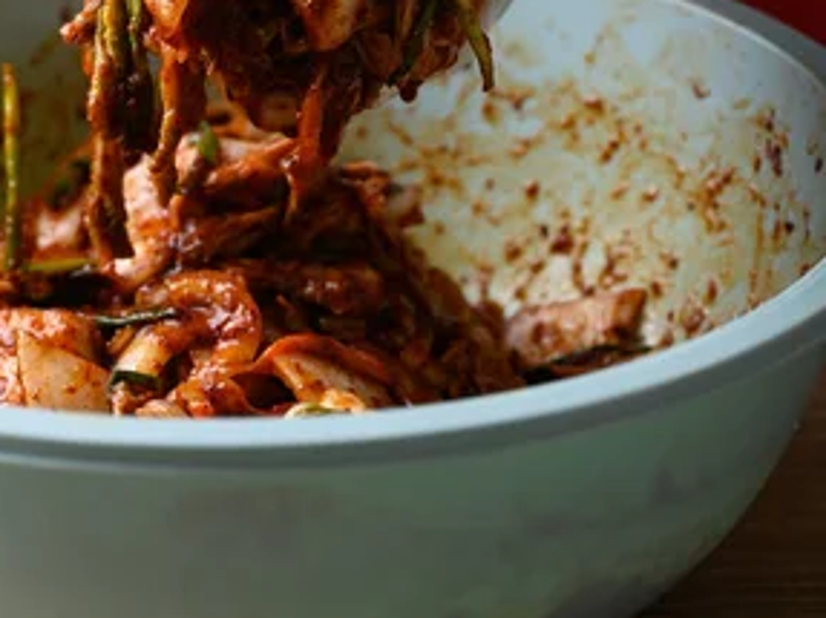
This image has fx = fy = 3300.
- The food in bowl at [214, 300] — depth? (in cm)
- Around 89.9 cm.
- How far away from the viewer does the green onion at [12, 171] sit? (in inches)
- The camera is 38.1 in from the green onion at [12, 171].
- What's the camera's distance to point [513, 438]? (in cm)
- Approximately 72.6 cm.
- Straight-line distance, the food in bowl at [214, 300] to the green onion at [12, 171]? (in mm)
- roughly 96 mm
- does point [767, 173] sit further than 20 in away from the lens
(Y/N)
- Y
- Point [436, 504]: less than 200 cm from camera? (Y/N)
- Y
